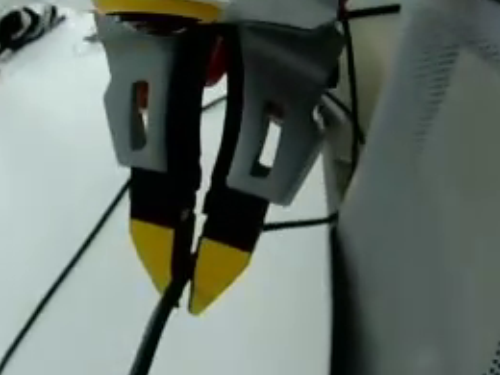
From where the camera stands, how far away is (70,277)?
1.316 ft

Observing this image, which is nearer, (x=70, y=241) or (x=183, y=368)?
(x=183, y=368)

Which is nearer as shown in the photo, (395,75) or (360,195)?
(395,75)

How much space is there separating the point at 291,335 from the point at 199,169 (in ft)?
0.618

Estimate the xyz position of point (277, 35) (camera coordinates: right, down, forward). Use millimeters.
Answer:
(11, -45, 118)

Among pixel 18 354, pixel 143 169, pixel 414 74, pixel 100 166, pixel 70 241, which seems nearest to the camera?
pixel 143 169

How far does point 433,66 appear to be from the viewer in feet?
0.689

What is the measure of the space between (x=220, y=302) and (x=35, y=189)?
1.232 ft

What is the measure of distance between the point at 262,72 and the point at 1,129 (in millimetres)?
855

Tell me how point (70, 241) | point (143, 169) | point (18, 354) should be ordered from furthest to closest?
1. point (70, 241)
2. point (18, 354)
3. point (143, 169)

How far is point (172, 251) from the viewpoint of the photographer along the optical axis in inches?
6.14

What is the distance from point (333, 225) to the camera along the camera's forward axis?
0.367 metres

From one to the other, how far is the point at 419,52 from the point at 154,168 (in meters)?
0.172

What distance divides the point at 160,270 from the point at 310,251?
0.212m

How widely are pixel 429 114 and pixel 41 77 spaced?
0.956m

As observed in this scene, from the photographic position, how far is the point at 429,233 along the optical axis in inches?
8.83

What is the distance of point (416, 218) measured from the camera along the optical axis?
238 mm

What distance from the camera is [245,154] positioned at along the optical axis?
13.7 centimetres

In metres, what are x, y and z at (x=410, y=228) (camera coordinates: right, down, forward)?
(0.103, 0.020, 0.244)

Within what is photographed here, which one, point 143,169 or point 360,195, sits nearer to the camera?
point 143,169

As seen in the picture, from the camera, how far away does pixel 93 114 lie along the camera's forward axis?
0.651 metres

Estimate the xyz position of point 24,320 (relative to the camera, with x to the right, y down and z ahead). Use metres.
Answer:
(-0.243, 0.142, 0.375)

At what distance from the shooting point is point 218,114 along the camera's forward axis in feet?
1.751
